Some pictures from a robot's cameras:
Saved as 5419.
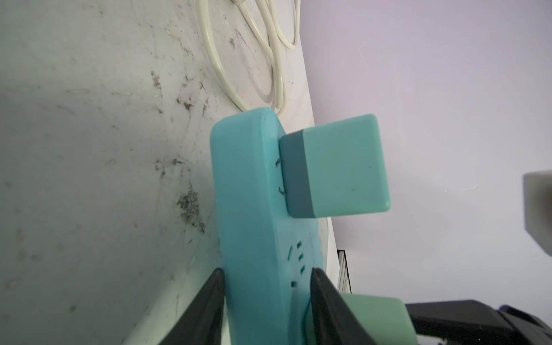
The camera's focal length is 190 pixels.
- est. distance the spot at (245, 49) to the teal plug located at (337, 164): 0.166 m
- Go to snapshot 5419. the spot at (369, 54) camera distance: 0.406 m
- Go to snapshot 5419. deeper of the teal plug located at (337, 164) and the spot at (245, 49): the spot at (245, 49)
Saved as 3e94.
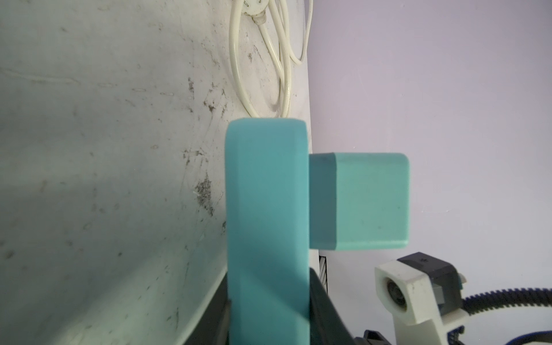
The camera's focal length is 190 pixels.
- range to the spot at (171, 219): 0.117 m
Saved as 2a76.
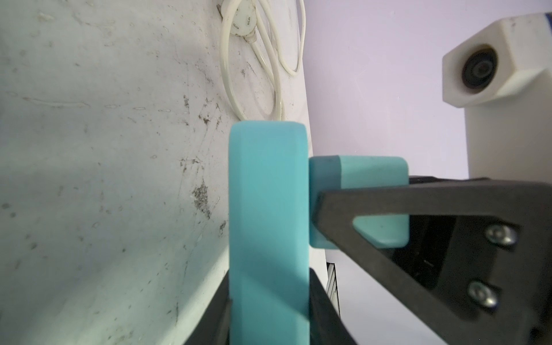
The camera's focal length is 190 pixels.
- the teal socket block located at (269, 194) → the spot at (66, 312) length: 0.103 m
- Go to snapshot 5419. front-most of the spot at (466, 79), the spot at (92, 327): the spot at (92, 327)
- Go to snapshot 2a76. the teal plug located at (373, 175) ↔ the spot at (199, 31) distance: 0.173 m
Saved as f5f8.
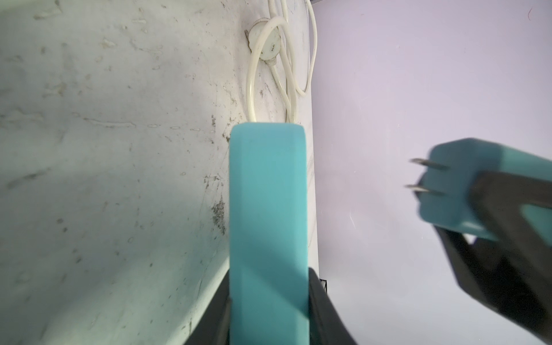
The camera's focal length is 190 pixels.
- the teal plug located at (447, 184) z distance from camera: 0.097 m
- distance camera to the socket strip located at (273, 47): 0.203 m
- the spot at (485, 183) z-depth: 0.082 m
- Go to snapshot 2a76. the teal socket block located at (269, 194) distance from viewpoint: 0.071 m
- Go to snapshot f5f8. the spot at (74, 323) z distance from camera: 0.079 m
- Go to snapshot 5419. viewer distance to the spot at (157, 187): 0.102 m
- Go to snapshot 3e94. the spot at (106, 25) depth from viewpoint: 0.088 m
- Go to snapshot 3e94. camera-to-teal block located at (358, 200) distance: 0.082 m
